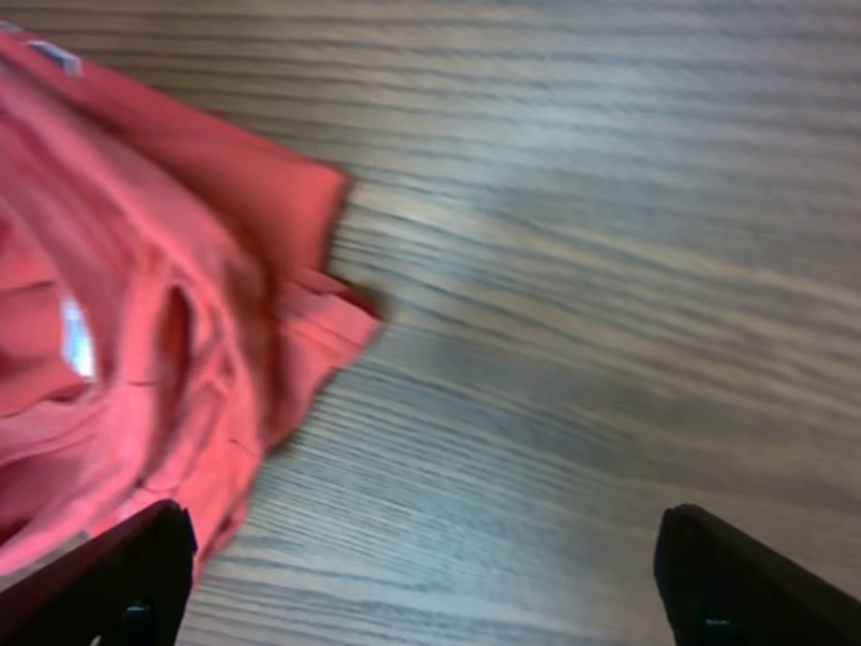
To bring the tool in line with the red T-shirt at (108, 325), nudge it left.
In the pointing direction, the distance still to close between the jaws and the red T-shirt at (108, 325) is 4.3 inches.
